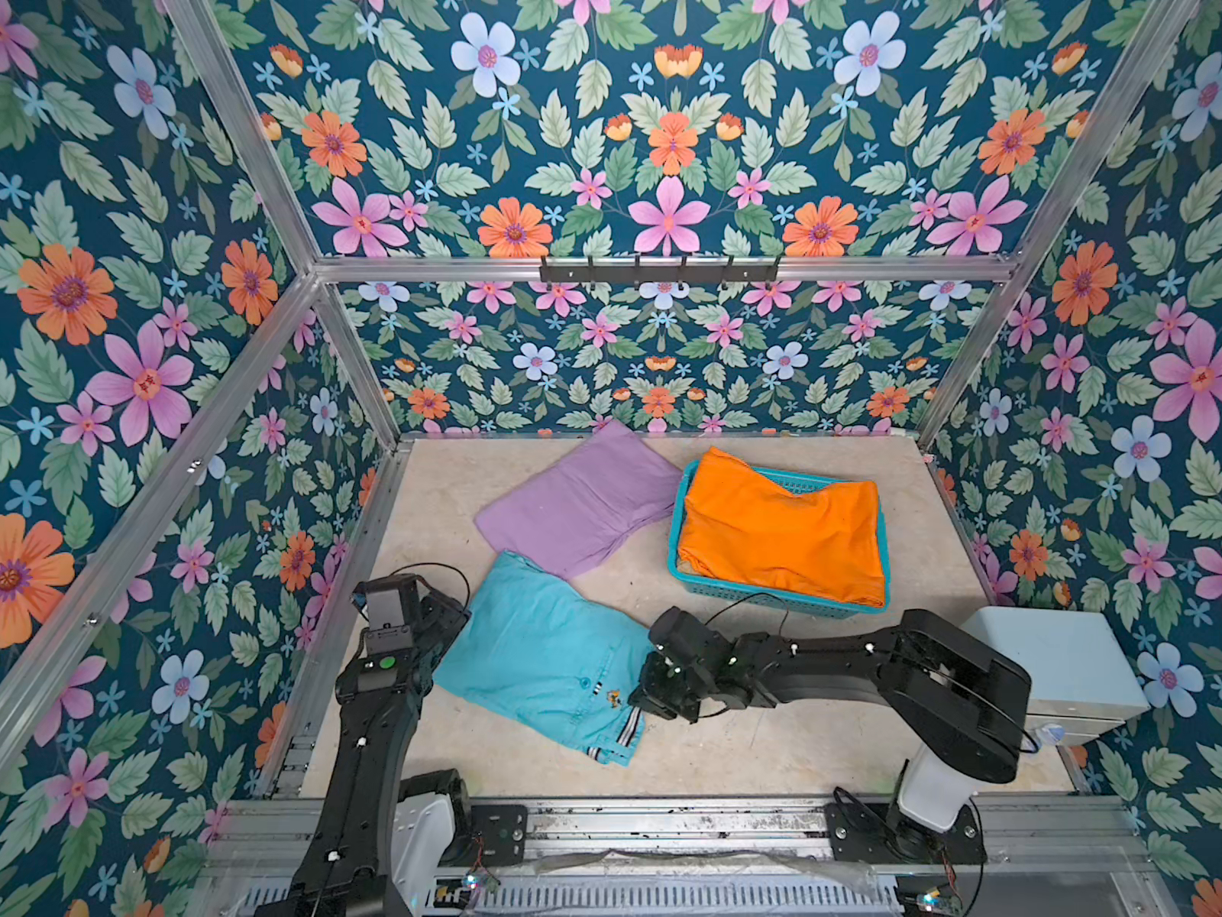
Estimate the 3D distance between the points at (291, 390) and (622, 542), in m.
0.623
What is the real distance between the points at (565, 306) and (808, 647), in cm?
73.1
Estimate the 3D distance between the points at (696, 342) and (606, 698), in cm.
66.9
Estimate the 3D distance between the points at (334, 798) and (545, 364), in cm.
83.7
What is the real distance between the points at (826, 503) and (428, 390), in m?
0.822
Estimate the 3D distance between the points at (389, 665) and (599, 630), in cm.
39.4
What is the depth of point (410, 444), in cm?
123.2
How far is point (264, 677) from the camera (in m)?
0.867
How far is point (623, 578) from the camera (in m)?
1.011
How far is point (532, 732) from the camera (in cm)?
83.7
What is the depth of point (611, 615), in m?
0.934
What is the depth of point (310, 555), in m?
0.993
